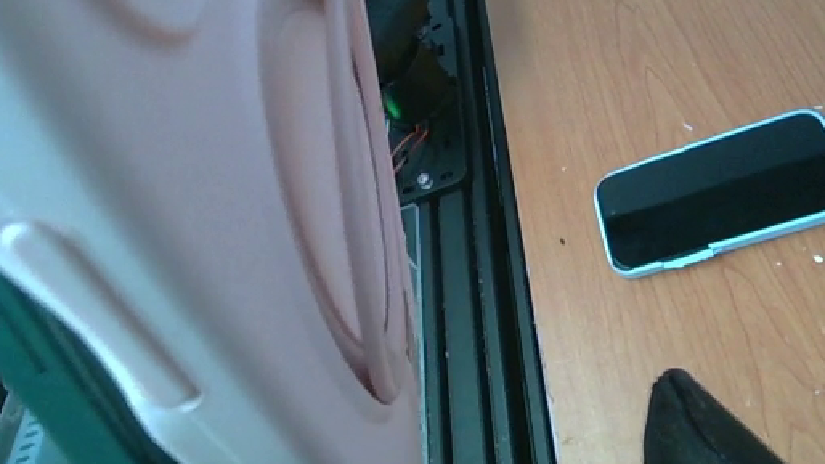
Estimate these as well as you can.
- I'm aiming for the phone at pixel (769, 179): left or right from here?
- right
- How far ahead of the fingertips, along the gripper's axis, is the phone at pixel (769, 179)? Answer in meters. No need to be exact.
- approx. 0.27 m
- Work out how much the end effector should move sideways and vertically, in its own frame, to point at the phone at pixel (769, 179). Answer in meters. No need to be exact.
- 0.16 m right and 0.11 m down
